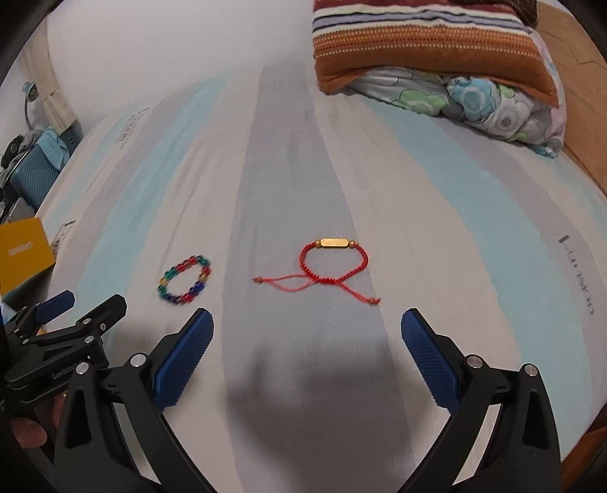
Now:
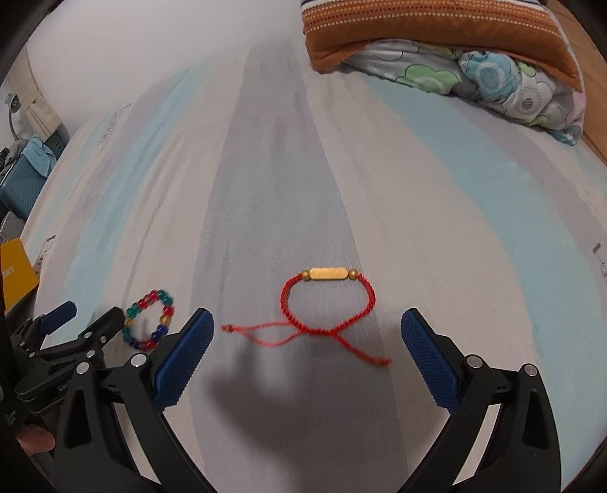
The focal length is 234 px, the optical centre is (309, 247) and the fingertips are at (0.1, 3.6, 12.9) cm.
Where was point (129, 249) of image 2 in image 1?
[164, 228]
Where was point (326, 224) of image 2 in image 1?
[332, 211]
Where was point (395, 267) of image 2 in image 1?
[383, 241]
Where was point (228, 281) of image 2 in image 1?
[258, 248]
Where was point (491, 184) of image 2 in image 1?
[465, 188]
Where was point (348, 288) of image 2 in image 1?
[349, 253]
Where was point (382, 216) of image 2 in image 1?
[375, 207]
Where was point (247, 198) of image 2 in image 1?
[270, 191]
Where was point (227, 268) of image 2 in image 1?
[256, 239]
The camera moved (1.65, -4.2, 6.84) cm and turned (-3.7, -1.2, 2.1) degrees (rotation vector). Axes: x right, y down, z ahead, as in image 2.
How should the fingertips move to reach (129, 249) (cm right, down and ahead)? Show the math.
Match in image 1: (164, 228)
Lens distortion: too large to triangulate
Estimated depth: about 22.5 cm
Right of the camera: about -22.2 cm
Down from the camera: about 0.3 cm
From the fingertips = (right, down, depth) - fingertips = (-22.2, 0.3, 22.5) - (0.1, 3.6, 12.9) = (-22.3, -3.3, 9.6) cm
Would closing now pinch that exact spot? no
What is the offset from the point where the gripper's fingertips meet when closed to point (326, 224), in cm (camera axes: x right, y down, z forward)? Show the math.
Match in image 1: (332, 211)
Lens distortion: small
With the camera's turn undone = (332, 211) rotated by (3.7, 1.2, -2.1) degrees = (336, 194)
Disparity in y = 194 - 224 = -30 px
Pixels from centre = 194 - 247 = -53 px
Depth = (focal length * move down - pixels from centre * move ahead) / disparity = (234 * (-4.2) - (-53) * 6.84) / (-30) = (-982.8 - (-362.52)) / (-30) = -620.28 / (-30) = 20.7 cm
Right of the camera = (x - centre x) * depth / focal length = (326 - 309) * 20.7 / 234 = 1.5 cm
Down from the camera = (y - centre y) * depth / focal length = (224 - 247) * 20.7 / 234 = -2.0 cm
From the fingertips = (right, down, depth) - fingertips = (1.5, -2.0, 20.7) - (0.1, 3.6, 12.9) = (1.4, -5.6, 7.8) cm
Would closing now pinch that exact spot? no
